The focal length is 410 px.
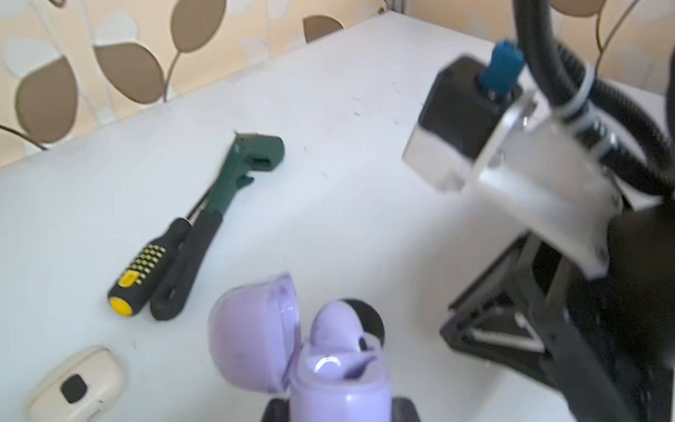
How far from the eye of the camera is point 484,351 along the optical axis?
22.4 cm

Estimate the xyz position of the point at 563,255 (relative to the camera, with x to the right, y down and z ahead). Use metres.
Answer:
(0.089, 0.016, 0.162)

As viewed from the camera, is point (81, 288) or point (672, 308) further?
point (81, 288)

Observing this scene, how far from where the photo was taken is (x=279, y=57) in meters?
0.665

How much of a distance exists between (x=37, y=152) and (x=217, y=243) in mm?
312

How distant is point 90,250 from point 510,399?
14.41 inches

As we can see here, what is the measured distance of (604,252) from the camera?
154mm

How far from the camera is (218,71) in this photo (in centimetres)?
64.0

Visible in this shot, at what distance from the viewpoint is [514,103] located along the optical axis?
15.8 centimetres

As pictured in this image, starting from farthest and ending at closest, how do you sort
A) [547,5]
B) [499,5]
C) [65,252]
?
[499,5] → [65,252] → [547,5]

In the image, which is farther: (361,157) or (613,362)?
(361,157)

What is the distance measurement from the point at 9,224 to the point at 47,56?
196 millimetres

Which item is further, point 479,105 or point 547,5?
point 479,105

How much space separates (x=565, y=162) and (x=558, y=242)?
0.032 metres

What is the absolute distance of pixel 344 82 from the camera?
23.63 inches

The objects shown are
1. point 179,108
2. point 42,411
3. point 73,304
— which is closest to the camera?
point 42,411

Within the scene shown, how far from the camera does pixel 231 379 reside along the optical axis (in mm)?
84

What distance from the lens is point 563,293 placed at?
145 mm

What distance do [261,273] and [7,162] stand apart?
1.238 feet

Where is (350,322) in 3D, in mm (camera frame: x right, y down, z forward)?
(3, 22, 90)

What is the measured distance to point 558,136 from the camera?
16.1cm

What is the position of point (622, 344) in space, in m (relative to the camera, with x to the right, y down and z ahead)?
(0.105, 0.045, 0.152)

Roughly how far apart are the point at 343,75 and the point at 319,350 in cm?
57.2
